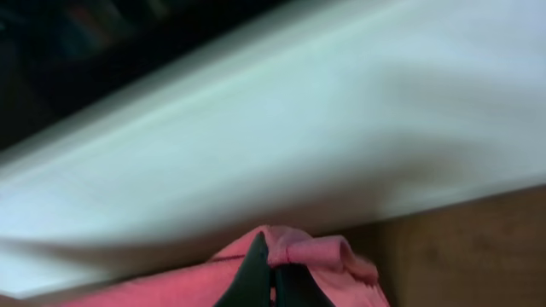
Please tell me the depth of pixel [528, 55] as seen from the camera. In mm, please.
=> 278
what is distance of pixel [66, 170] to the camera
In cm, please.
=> 41.5
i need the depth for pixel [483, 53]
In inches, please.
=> 10.9
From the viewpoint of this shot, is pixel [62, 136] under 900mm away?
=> yes
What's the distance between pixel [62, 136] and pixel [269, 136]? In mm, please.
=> 305
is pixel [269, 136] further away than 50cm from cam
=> no
